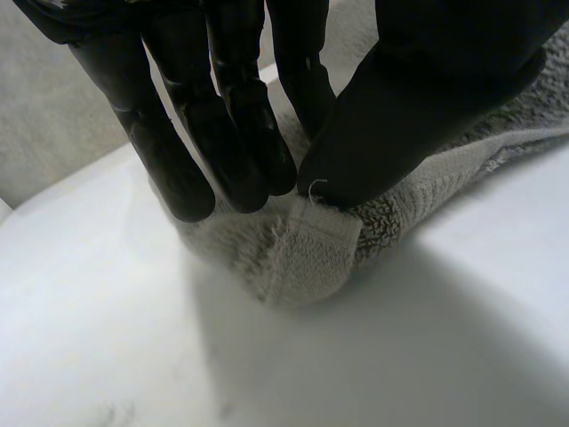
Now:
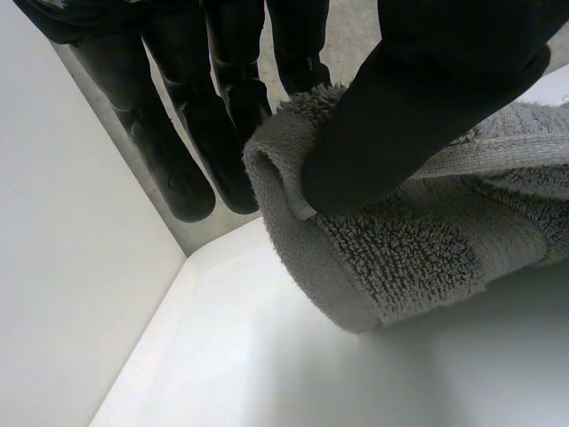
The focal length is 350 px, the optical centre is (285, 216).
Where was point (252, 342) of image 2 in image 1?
[33, 275]
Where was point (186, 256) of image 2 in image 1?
[11, 209]
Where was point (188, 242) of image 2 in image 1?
[15, 193]
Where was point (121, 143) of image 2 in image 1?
out of view
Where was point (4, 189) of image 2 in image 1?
out of view
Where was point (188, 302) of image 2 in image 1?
out of view
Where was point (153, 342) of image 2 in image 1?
out of view
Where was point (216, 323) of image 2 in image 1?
[10, 266]
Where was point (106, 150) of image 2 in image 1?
out of view
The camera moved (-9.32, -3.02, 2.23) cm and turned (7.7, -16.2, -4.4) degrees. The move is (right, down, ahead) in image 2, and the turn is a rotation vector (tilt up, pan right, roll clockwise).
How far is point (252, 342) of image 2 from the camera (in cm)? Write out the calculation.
In image 1: (33, 275)
Lens distortion: small
With the camera's turn undone = (33, 275) rotated by (-7.7, 16.2, 4.4) degrees = (152, 299)
Disparity in x = 152 - 252 = -100 px
Pixels from centre = 152 - 285 = -133 px
Depth = (focal length · move right - pixels from centre · move ahead) / disparity = (350 · (-9.32) - (-133) · 2.23) / (-100) = (-3262 - (-296.59)) / (-100) = -2965.41 / (-100) = 29.7 cm
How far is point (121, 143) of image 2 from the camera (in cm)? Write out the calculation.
In image 1: out of view, so can't triangulate
Depth ≈ 62.5 cm
